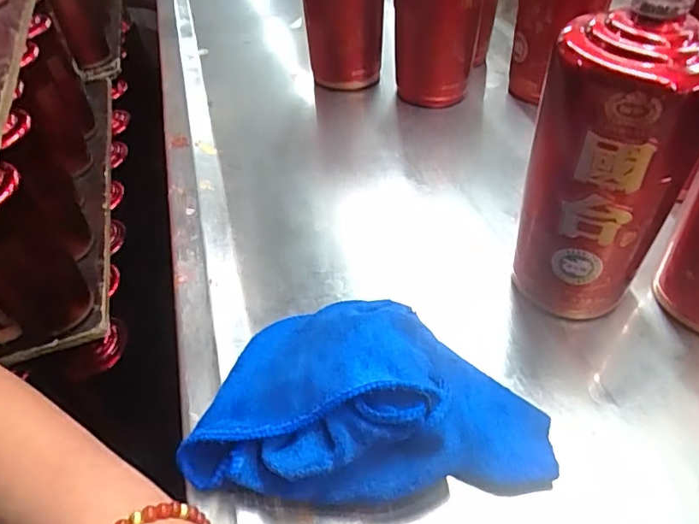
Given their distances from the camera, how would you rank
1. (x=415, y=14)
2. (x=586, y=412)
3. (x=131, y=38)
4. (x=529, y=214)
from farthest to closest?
(x=131, y=38) → (x=415, y=14) → (x=586, y=412) → (x=529, y=214)

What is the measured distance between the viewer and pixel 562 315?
0.339 metres

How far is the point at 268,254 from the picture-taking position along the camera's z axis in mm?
394

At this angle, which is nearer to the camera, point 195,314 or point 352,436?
point 352,436

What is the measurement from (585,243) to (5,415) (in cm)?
30.6

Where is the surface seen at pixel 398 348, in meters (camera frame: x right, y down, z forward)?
(0.026, 0.045, 0.279)

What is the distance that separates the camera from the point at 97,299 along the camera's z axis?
591mm

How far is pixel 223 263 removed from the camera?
39.7 cm

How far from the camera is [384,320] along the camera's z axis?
287 millimetres

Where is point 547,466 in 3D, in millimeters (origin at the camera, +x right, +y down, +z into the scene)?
(101, 104, 272)

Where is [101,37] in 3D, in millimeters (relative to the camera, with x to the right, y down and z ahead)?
(-414, -377, 924)

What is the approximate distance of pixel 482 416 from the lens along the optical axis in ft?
0.946

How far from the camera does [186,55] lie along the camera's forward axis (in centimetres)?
61.3

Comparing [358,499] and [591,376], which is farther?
[591,376]

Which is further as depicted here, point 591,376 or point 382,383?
point 591,376

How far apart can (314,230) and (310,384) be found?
156 mm

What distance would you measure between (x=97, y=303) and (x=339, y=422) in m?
0.423

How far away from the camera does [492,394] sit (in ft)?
0.995

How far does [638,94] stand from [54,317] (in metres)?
0.540

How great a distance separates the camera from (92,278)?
606 millimetres

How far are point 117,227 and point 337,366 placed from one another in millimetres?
554

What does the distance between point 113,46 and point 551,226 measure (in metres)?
0.884

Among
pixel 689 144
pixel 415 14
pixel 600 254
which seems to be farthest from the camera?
pixel 415 14
